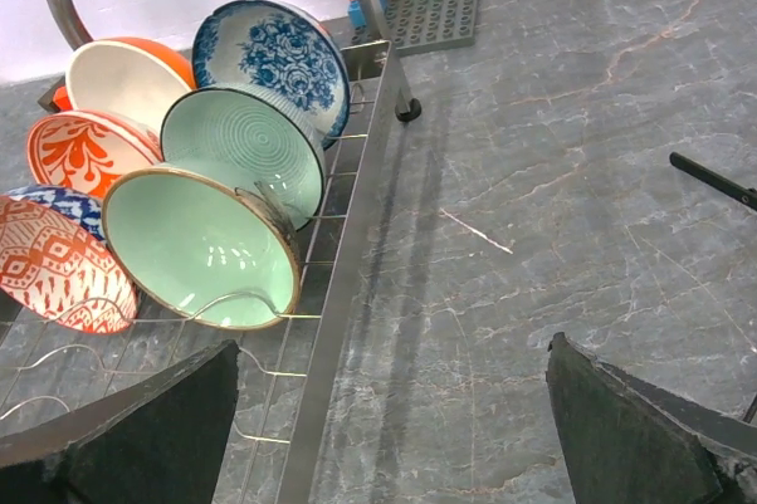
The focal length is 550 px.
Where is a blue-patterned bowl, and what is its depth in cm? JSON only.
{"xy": [264, 45], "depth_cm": 40.9}
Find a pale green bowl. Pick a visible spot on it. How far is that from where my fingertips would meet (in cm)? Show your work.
Where the fingertips would meet: pixel (391, 350), depth ≈ 15.0 cm
Pale green bowl: pixel (201, 249), depth ≈ 33.7 cm
Ahead = object depth - fingertip depth = 33.7 - 15.0 = 18.7 cm
Right of the fingertips ≈ -12.0 cm
Down from the fingertips ≈ -4.2 cm
Distance = √(ahead² + right² + down²) = √(18.7² + (-12.0)² + (-4.2)²) = 22.6 cm
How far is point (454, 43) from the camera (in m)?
0.504
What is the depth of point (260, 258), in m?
0.328
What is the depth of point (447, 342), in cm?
34.6
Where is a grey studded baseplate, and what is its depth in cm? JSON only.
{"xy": [431, 14], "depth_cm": 53.2}
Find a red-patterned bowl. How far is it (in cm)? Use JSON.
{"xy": [42, 257], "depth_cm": 39.5}
